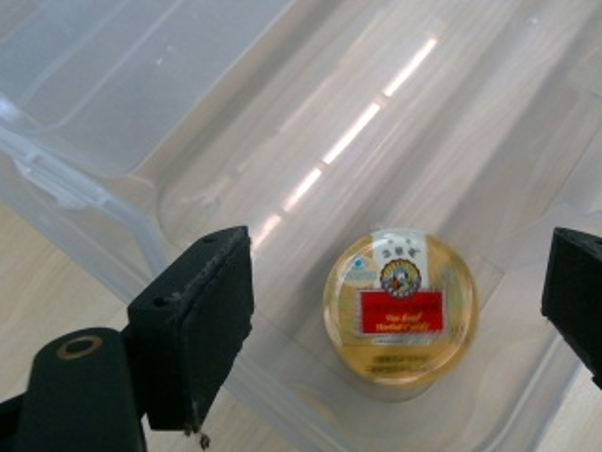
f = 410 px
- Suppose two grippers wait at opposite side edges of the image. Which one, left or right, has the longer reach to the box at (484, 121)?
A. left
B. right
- A. left
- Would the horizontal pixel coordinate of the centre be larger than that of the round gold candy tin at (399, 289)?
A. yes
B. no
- B. no
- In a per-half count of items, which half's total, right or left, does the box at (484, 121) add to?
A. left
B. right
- B. right
